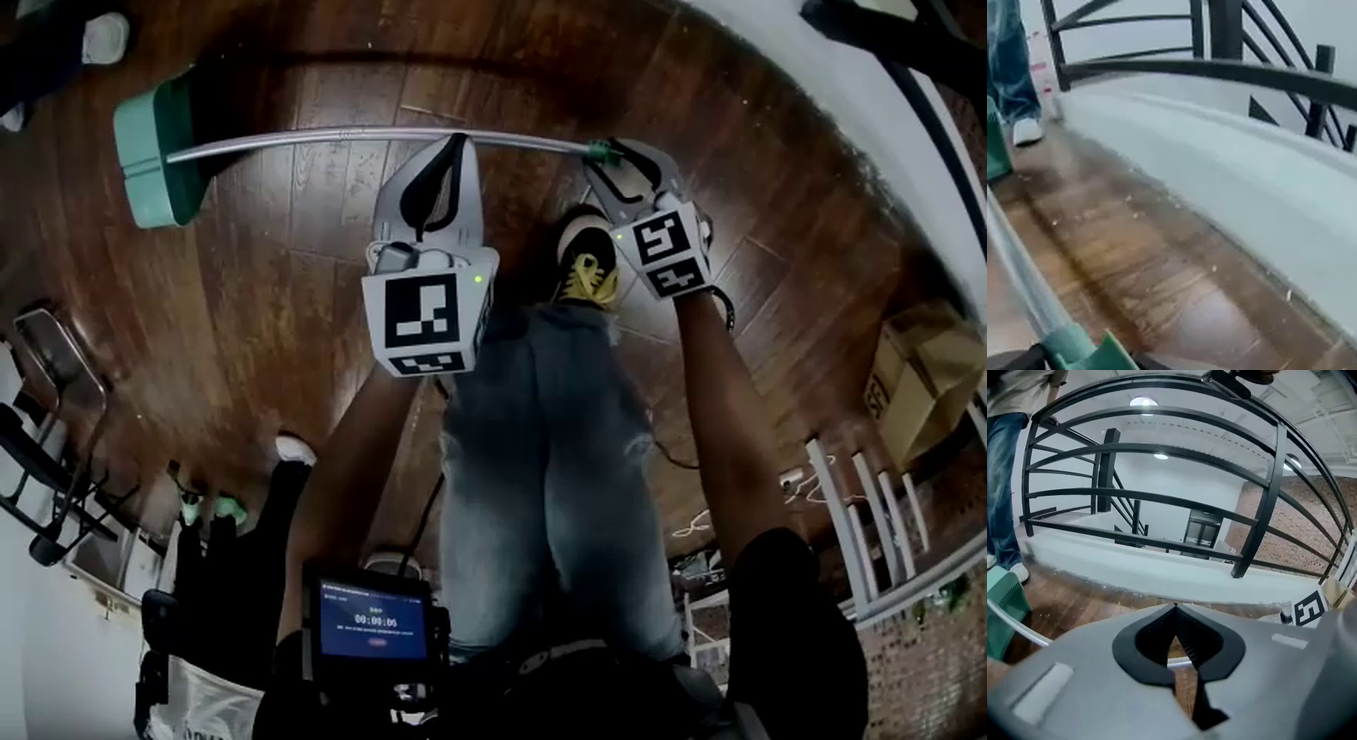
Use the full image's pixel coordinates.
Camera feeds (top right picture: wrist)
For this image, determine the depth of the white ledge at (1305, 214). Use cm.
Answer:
31.7 cm
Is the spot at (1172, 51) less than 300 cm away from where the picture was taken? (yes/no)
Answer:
yes
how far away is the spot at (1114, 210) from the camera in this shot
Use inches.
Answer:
17.5 in
